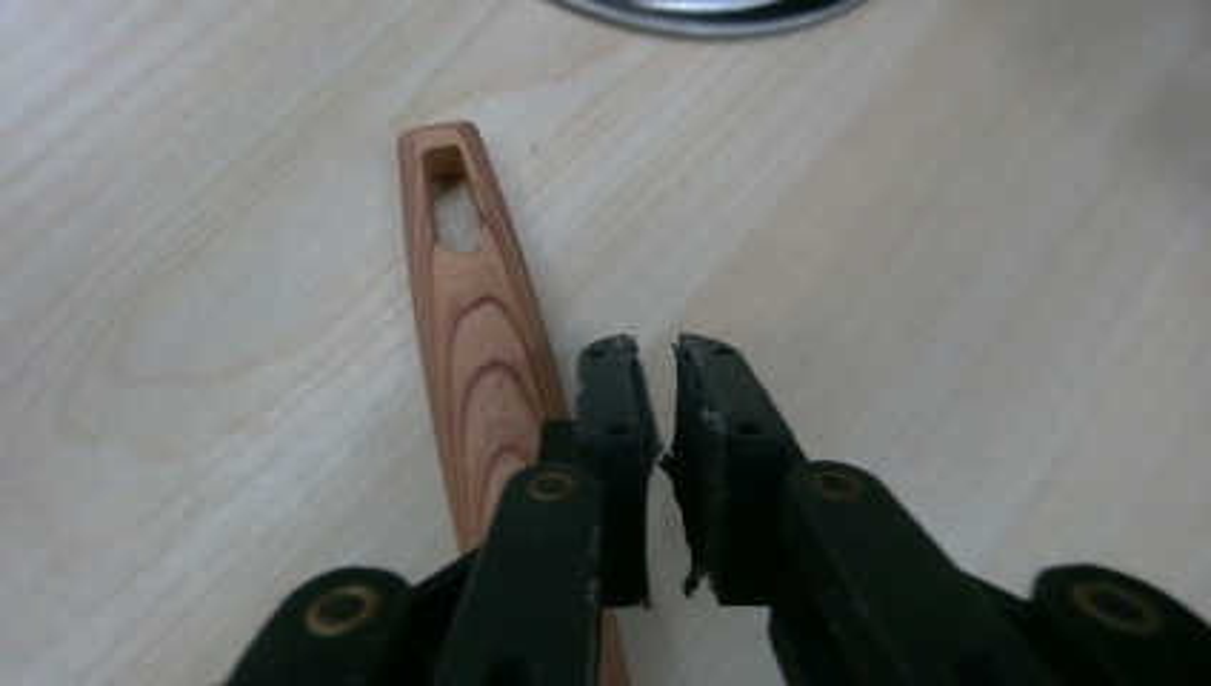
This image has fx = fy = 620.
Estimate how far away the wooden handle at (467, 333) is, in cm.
11.2
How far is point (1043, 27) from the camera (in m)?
0.158
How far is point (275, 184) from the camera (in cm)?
12.6
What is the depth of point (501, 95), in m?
0.135
